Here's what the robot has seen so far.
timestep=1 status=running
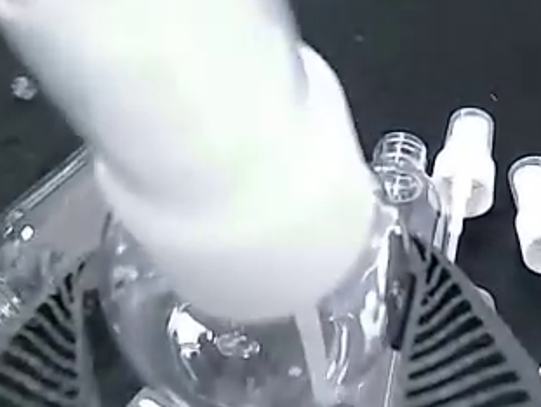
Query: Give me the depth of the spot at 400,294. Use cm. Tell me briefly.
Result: Roughly 11.9 centimeters.
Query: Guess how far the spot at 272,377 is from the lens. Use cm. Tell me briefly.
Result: Close to 11.7 centimeters.
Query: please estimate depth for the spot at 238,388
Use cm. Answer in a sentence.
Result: I'd say 11.8 centimeters.
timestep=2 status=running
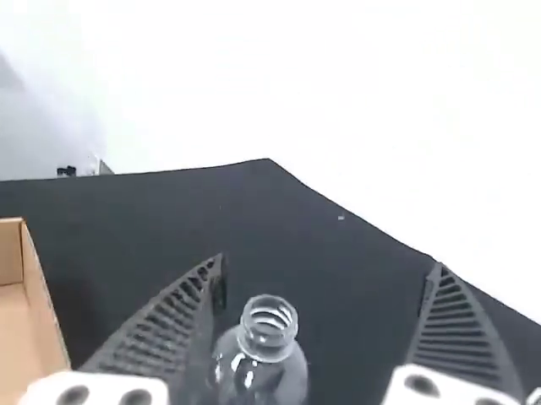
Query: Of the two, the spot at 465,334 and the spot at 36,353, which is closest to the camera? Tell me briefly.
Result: The spot at 465,334.
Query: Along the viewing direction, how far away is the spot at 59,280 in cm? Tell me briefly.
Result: 27.5 centimeters, roughly.
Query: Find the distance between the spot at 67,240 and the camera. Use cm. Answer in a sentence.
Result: That's 31.1 centimeters.
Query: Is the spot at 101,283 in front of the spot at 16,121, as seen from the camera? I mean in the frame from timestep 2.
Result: yep
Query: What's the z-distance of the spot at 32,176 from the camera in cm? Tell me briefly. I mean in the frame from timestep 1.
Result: Around 28.8 centimeters.
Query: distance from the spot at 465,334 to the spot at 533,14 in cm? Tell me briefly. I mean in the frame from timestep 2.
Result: Best guess: 29.1 centimeters.
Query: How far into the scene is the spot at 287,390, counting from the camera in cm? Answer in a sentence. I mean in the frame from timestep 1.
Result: It's roughly 11.9 centimeters from the lens.
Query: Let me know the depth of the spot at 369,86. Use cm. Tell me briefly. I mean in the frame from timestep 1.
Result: 31.4 centimeters or so.
